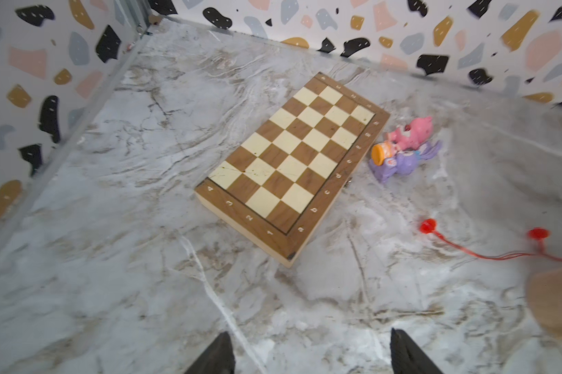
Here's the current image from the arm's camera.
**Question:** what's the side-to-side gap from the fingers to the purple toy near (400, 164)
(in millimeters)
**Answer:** Just about 106 millimeters to the right.

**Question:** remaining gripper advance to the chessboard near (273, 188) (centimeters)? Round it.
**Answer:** It's 17 centimeters.

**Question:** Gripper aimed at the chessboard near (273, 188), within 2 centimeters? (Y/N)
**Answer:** N

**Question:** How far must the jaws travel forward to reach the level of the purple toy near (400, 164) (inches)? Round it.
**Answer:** About 8 inches.

